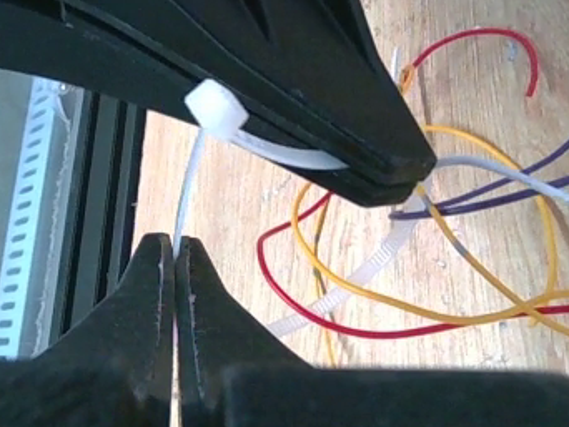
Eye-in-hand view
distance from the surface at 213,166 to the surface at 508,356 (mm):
157
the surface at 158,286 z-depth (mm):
107
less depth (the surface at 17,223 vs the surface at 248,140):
surface at 248,140
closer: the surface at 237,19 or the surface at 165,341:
surface at 165,341
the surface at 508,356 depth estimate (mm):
202
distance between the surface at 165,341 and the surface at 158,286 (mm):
22
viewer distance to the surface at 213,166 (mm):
308
